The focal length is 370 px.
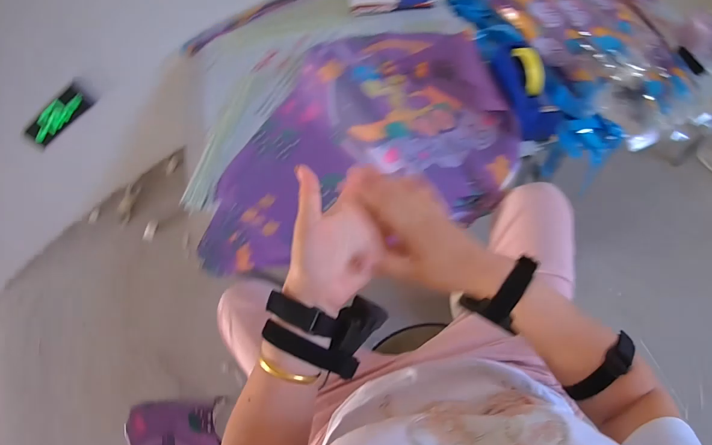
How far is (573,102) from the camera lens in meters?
0.667

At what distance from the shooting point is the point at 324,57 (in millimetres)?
798

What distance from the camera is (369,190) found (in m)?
0.378

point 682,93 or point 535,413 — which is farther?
point 682,93

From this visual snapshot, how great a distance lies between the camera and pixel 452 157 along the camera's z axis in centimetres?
67.8

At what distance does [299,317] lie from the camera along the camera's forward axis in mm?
336

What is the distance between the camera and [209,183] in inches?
31.02

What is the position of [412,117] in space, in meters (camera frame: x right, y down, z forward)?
(0.108, -0.216, 0.732)

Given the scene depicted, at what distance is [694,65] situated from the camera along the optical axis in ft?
2.272

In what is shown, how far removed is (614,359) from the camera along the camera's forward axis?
25.2cm

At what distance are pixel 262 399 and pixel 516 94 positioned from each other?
67.3cm

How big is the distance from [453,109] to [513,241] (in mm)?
324

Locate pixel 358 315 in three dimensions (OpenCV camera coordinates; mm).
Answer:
(2, 91, 358)

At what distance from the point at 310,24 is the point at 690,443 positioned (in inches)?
43.73

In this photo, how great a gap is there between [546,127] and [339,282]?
57.6 centimetres

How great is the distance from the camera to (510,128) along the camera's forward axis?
686 millimetres

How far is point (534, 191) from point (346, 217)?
14.91 inches

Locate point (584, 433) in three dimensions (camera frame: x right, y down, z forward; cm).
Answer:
(13.9, 12.9, 16.9)

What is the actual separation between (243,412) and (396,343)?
36.0cm
